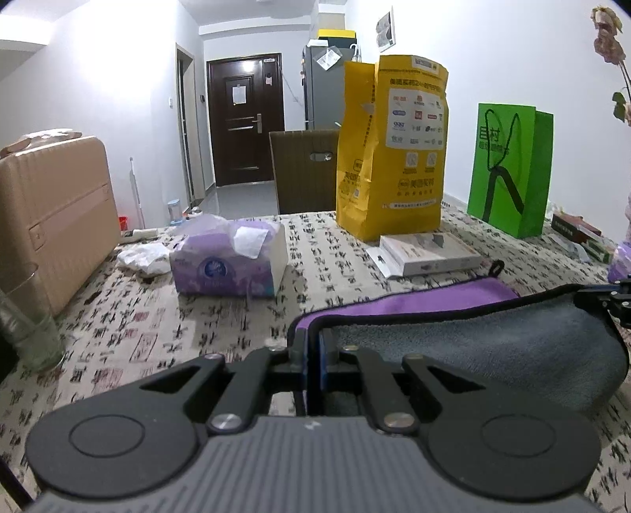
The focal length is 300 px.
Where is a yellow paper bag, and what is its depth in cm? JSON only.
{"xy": [394, 157], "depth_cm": 40.3}
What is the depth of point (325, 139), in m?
1.08
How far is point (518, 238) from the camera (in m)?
0.48
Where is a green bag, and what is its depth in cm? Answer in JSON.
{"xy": [508, 169], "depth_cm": 47.2}
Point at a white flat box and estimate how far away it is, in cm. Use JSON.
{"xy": [429, 254], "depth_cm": 37.8}
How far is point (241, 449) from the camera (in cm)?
4.9
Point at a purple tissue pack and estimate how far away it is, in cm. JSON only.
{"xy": [228, 260], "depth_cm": 31.6}
